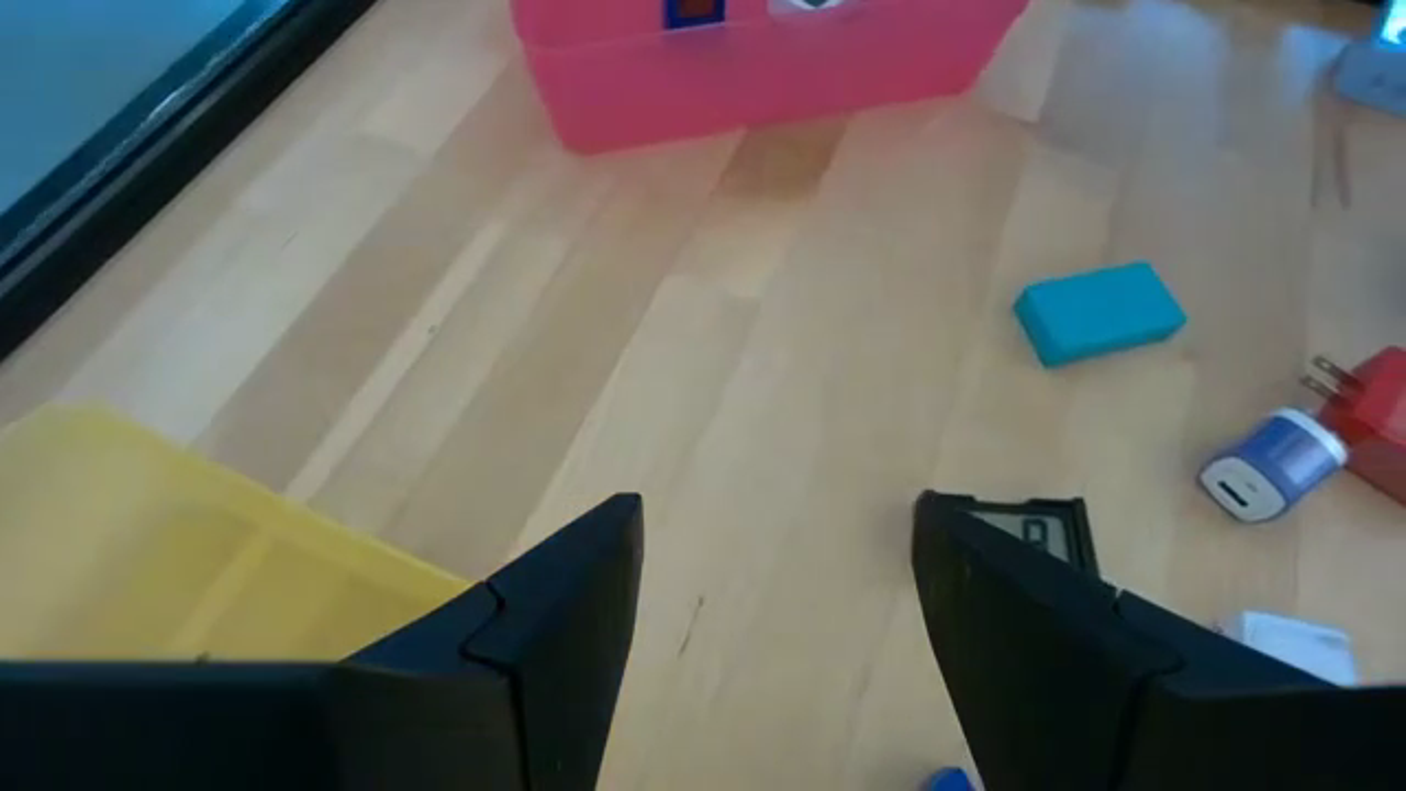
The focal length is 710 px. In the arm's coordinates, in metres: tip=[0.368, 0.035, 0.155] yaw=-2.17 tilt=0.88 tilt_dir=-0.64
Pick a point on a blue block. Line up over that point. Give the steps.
Blue block: pixel (1101, 310)
Where the gripper would land: (719, 688)
Gap right in the image ≈ 0.166 m
Gap up in the image ≈ 0.151 m
Image right, in the arm's axes = (cos(yaw), sin(yaw)) = (cos(-2.17), sin(-2.17)) = (-0.564, -0.826)
Image up, in the arm's axes = (-sin(yaw), cos(yaw)) = (0.826, -0.564)
Move = gap right × image right + gap up × image up = 0.166 × (-0.564, -0.826) + 0.151 × (0.826, -0.564) = (0.031, -0.222) m
Target = tip + move = (0.368, 0.035) + (0.031, -0.222) = (0.399, -0.187) m
Length of the move = √(0.031² + (-0.222)²) = 0.224 m
Already lined up (within 0.02 m)? 0.224 ≥ 0.02, so no
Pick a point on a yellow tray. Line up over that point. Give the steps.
Yellow tray: pixel (168, 563)
Where the gripper would land: (719, 688)
Gap right in the image ≈ -0.207 m
Gap up in the image ≈ 0.042 m
Image right, in the arm's axes = (cos(yaw), sin(yaw)) = (cos(-2.17), sin(-2.17)) = (-0.564, -0.826)
Image up, in the arm's axes = (-sin(yaw), cos(yaw)) = (0.826, -0.564)
Move = gap right × image right + gap up × image up = -0.207 × (-0.564, -0.826) + 0.042 × (0.826, -0.564) = (0.151, 0.147) m
Target = tip + move = (0.368, 0.035) + (0.151, 0.147) = (0.519, 0.182) m
Length of the move = √(0.151² + 0.147²) = 0.211 m
Already lined up (within 0.02 m)? 0.211 ≥ 0.02, so no
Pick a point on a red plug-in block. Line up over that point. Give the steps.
Red plug-in block: pixel (1365, 392)
Where the gripper would land: (719, 688)
Gap right in the image ≈ 0.257 m
Gap up in the image ≈ 0.108 m
Image right, in the arm's axes = (cos(yaw), sin(yaw)) = (cos(-2.17), sin(-2.17)) = (-0.564, -0.826)
Image up, in the arm's axes = (-sin(yaw), cos(yaw)) = (0.826, -0.564)
Move = gap right × image right + gap up × image up = 0.257 × (-0.564, -0.826) + 0.108 × (0.826, -0.564) = (-0.056, -0.273) m
Target = tip + move = (0.368, 0.035) + (-0.056, -0.273) = (0.312, -0.238) m
Length of the move = √((-0.056)² + (-0.273)²) = 0.279 m
Already lined up (within 0.02 m)? 0.279 ≥ 0.02, so no
